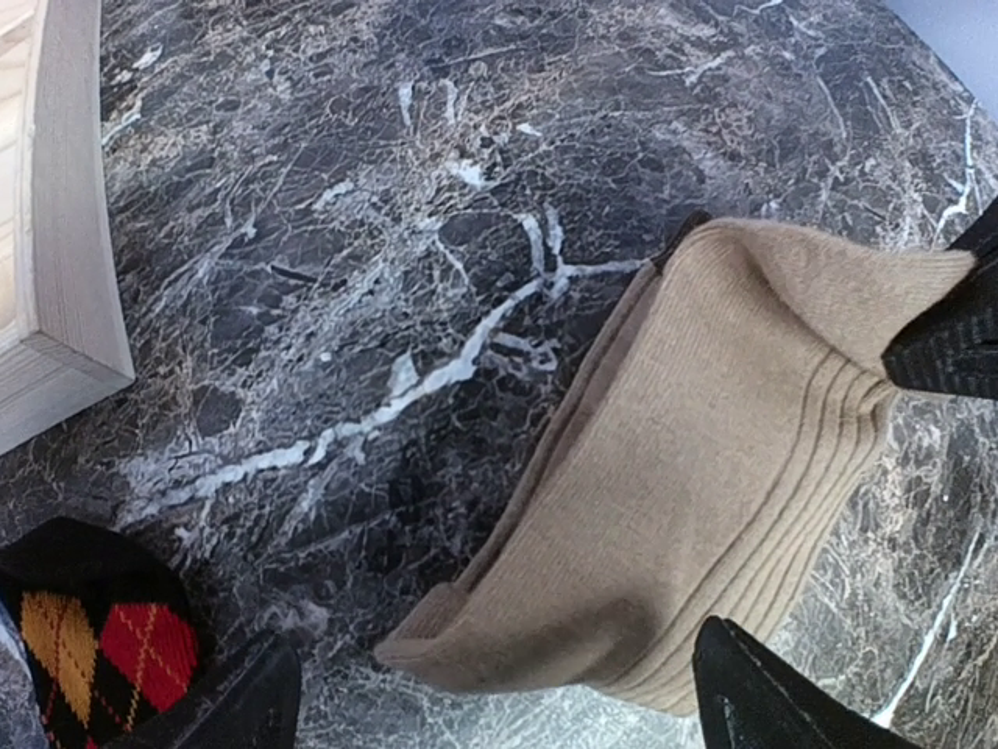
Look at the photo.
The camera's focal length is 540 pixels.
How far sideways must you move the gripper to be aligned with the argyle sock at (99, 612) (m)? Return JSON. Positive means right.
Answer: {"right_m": -0.12}
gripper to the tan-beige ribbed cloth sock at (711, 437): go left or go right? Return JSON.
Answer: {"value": "right"}
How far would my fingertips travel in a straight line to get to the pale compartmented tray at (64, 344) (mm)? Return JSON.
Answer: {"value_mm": 128}
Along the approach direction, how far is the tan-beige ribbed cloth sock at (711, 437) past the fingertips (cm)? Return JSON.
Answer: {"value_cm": 3}
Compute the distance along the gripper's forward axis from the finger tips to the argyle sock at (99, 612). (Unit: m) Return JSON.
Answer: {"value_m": 0.02}
